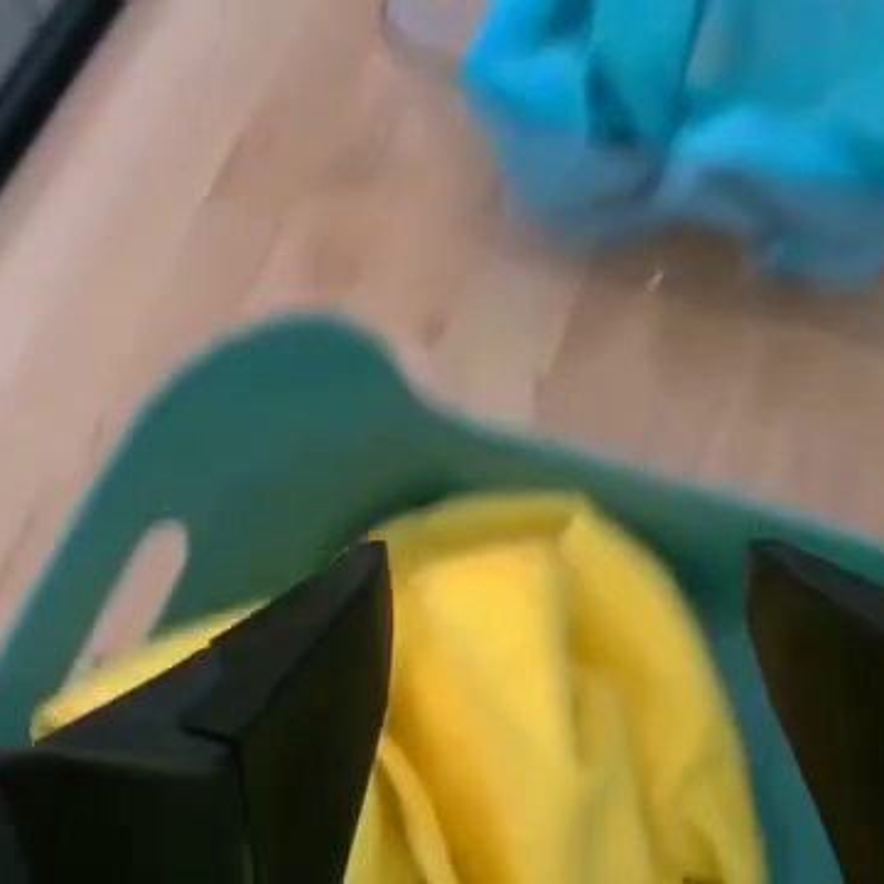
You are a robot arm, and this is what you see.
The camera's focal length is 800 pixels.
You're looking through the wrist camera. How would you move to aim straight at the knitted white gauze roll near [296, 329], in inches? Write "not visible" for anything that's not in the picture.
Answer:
not visible
